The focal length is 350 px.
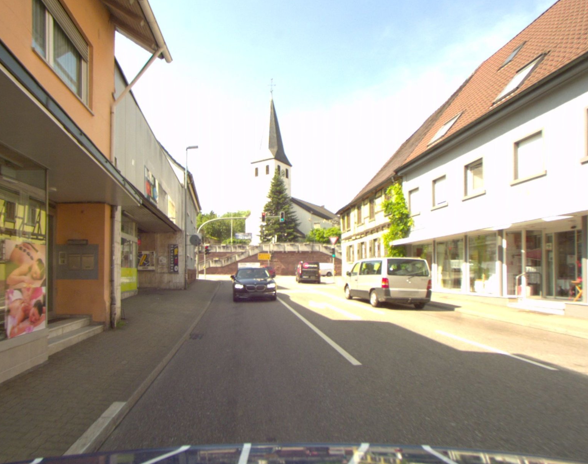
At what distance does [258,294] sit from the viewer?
1479 cm

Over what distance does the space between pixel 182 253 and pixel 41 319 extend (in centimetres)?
1257

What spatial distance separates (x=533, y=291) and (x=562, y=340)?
501 centimetres

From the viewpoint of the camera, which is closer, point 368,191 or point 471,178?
point 471,178

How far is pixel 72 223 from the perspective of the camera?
251 inches

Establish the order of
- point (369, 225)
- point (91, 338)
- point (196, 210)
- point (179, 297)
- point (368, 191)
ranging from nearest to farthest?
point (91, 338)
point (179, 297)
point (369, 225)
point (368, 191)
point (196, 210)

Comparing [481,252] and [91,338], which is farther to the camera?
[481,252]

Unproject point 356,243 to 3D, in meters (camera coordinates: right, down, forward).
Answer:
(4.73, 1.01, 28.57)

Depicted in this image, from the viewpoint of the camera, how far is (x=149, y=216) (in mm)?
13086

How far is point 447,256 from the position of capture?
720 inches

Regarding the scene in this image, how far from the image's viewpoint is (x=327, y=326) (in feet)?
30.8

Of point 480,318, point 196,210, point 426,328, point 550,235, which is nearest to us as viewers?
point 426,328

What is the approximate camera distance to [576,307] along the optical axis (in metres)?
11.6

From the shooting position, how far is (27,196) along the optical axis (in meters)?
5.70

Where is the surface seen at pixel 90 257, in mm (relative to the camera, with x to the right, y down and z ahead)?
(-4024, 490, 6333)

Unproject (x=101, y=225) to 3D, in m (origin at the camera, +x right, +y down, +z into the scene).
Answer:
(-4.05, -0.14, 6.85)

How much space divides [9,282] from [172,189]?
1250 centimetres

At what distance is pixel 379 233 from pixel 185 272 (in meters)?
12.9

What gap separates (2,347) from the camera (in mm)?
3610

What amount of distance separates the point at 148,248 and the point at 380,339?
1437cm

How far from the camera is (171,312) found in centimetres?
1081

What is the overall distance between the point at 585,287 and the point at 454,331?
4026 mm
